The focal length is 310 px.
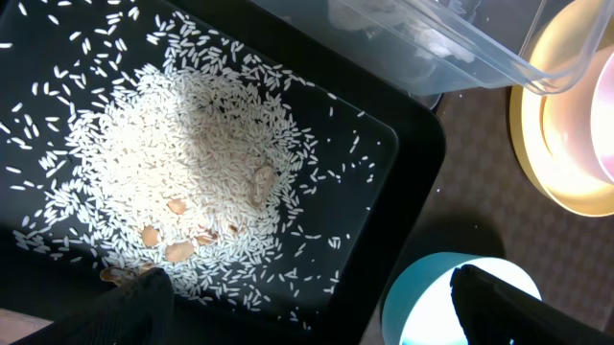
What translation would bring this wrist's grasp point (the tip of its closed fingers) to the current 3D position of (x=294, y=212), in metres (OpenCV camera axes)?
(-0.010, -0.007, 0.122)

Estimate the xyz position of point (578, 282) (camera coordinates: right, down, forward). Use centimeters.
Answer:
(25.7, 10.4, 29.4)

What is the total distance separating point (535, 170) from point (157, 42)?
0.30m

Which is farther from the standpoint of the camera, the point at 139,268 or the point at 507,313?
the point at 139,268

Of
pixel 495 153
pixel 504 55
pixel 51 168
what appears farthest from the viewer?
pixel 495 153

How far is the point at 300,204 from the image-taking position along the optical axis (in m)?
0.22

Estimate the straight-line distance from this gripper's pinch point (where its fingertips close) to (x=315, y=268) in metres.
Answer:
0.14

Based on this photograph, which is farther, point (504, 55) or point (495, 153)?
point (495, 153)

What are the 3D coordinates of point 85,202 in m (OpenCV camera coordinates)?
(-0.133, 0.018, 0.184)

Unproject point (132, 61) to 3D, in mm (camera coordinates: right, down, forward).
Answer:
(-105, -66, 184)

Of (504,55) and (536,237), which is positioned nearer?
(504,55)

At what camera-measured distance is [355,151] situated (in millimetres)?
225

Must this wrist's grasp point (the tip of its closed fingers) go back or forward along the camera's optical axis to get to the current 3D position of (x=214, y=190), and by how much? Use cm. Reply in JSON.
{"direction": "forward", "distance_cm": 10.6}

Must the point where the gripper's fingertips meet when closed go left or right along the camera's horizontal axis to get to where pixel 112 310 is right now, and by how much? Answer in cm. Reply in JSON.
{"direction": "left", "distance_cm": 4.2}

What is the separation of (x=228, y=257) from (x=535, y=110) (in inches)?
10.49

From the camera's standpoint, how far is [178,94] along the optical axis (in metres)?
0.19

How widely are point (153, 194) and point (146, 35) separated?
9.5cm

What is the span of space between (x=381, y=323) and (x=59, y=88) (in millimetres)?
269

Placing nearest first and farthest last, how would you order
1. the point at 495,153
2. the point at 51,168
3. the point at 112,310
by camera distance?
the point at 112,310 → the point at 51,168 → the point at 495,153

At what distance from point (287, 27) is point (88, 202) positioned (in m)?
0.15

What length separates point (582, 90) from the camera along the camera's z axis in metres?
0.23

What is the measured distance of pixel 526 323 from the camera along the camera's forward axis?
6.5cm

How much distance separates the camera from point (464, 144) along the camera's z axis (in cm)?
24.8

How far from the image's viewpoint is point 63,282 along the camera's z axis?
179mm

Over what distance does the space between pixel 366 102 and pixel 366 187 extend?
0.06 meters

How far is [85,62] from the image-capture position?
0.584 feet

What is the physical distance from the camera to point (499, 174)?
0.850 ft
